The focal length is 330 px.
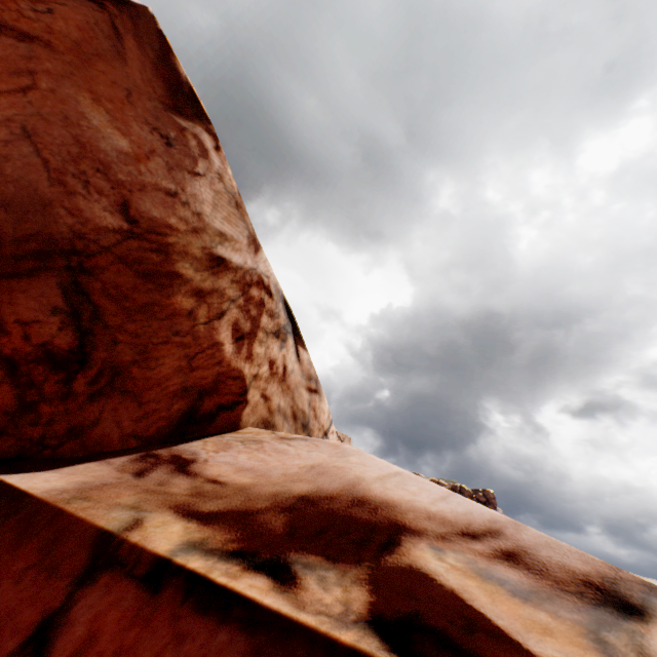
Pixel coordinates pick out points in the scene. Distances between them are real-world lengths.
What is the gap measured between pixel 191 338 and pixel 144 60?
242 inches

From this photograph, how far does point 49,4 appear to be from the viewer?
634 cm

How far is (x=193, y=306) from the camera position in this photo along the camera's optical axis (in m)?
6.20

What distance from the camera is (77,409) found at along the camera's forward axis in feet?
16.7

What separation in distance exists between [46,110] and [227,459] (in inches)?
249

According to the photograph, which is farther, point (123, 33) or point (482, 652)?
point (123, 33)

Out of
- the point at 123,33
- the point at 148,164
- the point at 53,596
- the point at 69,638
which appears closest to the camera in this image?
the point at 69,638

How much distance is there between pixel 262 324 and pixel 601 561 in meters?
6.62

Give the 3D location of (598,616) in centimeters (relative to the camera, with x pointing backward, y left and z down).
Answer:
(-225, -185, 197)

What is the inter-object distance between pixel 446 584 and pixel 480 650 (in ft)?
1.77

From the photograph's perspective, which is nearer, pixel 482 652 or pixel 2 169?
pixel 482 652

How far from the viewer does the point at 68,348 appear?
5008mm

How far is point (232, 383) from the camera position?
21.9 ft

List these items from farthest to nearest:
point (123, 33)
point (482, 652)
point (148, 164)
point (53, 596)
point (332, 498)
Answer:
point (123, 33)
point (148, 164)
point (332, 498)
point (53, 596)
point (482, 652)

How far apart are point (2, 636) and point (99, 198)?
5.33m

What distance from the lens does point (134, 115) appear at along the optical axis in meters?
6.34

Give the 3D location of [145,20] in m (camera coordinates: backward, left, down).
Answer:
(-7.28, 4.06, -6.83)

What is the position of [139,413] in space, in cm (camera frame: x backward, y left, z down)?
(-563, 325, 145)

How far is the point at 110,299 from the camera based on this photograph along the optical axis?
5.21 metres

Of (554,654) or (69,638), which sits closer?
(554,654)

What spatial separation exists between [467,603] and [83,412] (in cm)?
561

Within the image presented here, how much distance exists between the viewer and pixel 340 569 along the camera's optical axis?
8.77ft

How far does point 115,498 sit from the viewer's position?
12.5 feet
